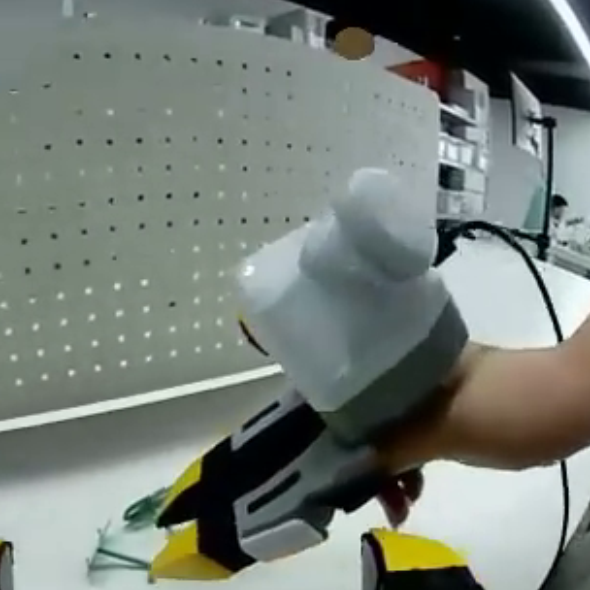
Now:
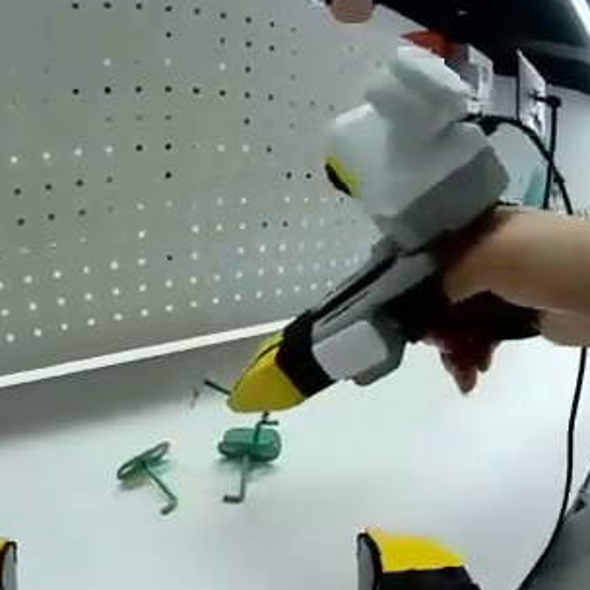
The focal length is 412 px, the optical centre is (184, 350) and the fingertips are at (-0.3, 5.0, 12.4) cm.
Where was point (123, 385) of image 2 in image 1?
[127, 429]
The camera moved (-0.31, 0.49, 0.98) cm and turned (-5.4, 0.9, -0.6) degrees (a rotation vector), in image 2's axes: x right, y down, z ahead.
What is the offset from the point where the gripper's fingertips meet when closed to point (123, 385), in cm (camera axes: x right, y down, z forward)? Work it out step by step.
In image 1: (127, 429)
Lens distortion: small
With the camera's turn undone = (127, 429) rotated by (5.4, -0.9, 0.6) degrees = (121, 389)
Disparity in y = 389 - 385 = 4 px, too small to triangulate
Estimated depth ≈ 37.8 cm
Right of the camera = (x - centre x) · depth / focal length = (123 - 184) · 37.8 / 412 = -5.6 cm
Down from the camera = (y - centre y) · depth / focal length = (385 - 350) · 37.8 / 412 = 3.2 cm
From the fingertips = (right, down, depth) - fingertips = (-5.6, 3.2, 37.8) - (-0.3, 5.0, 12.4) = (-5.3, -1.8, 25.4) cm
If I closed now, would that point be between the fingertips? no
